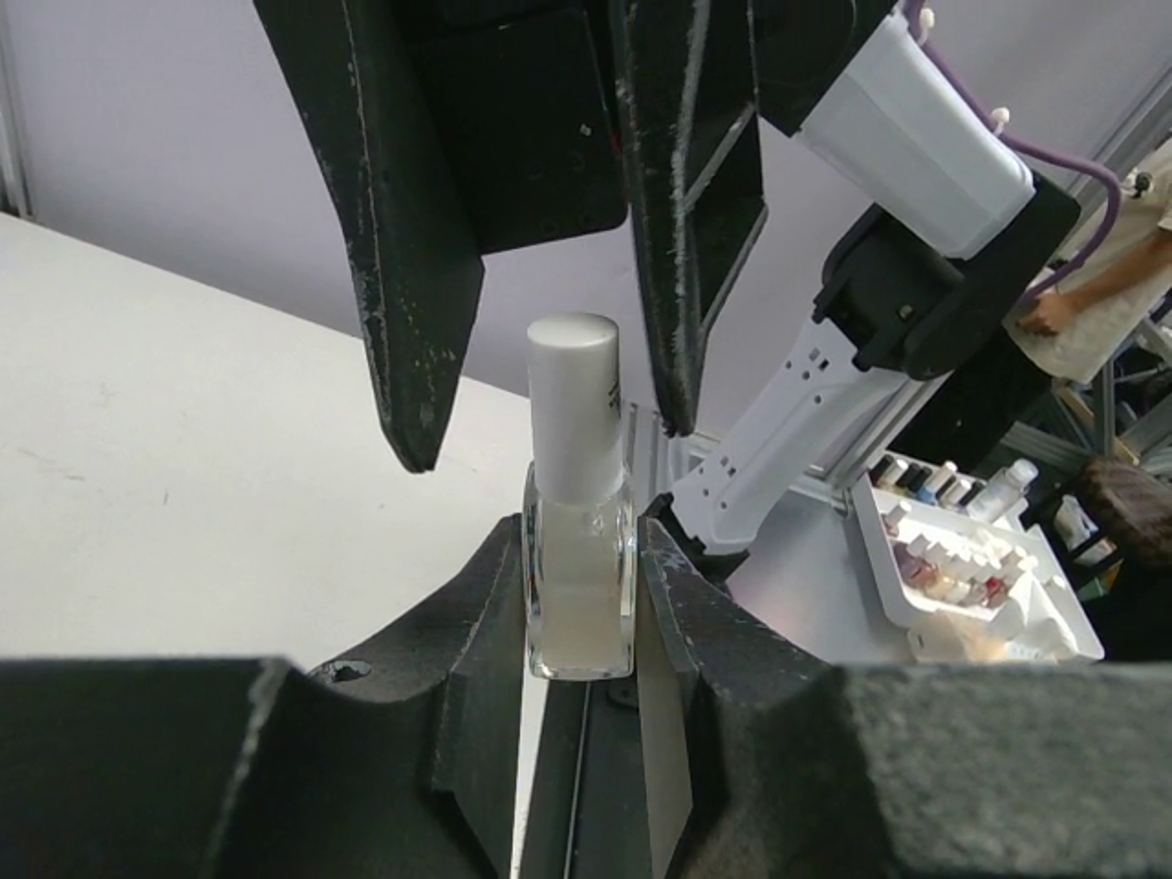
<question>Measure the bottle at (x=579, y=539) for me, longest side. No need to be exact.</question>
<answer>My estimate is 7 cm.</answer>
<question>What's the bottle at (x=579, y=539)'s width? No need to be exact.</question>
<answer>Looks like 2 cm.</answer>
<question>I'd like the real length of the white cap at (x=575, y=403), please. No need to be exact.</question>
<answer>It's 3 cm long.</answer>
